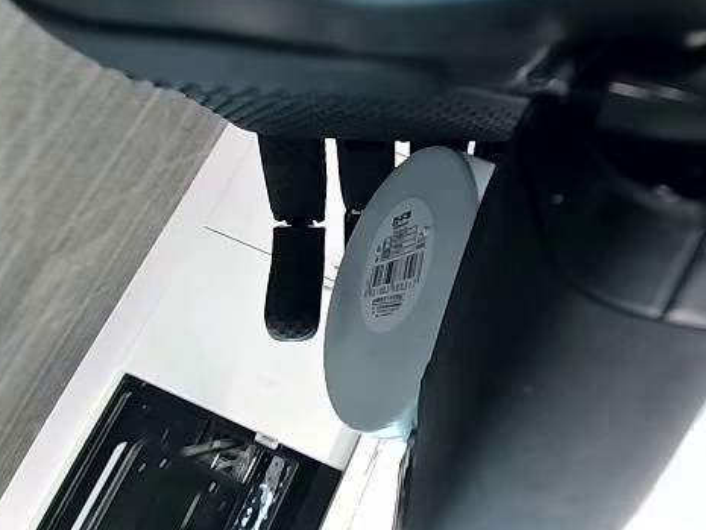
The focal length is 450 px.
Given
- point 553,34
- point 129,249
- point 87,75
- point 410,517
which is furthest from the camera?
point 129,249

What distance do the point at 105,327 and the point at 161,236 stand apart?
0.254 meters

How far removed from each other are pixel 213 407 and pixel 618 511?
113.2 cm

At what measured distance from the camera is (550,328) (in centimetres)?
4.9

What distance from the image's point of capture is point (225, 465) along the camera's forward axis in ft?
3.473

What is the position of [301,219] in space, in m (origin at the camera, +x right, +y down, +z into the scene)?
(-0.017, -0.016, 0.160)

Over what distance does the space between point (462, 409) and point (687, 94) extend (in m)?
0.046

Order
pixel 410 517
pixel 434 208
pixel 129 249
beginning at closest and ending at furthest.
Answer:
pixel 410 517
pixel 434 208
pixel 129 249

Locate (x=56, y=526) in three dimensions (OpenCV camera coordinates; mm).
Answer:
(-646, 576, 1074)

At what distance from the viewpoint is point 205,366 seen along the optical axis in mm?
1118

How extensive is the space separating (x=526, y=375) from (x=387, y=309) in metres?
0.056

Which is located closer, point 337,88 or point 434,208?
point 337,88

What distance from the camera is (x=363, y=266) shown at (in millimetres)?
123

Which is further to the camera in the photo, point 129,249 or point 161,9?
point 129,249

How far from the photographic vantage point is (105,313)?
46.07 inches

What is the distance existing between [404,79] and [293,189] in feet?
0.327

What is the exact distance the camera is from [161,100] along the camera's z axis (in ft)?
3.525

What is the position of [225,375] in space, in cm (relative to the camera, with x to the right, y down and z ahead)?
(-29.3, 25.9, 110.6)

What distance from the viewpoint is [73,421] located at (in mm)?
1129

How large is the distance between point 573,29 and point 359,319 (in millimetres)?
87

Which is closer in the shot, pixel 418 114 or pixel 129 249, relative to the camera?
pixel 418 114

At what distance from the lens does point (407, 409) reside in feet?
0.297

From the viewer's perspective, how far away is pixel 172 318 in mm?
1158
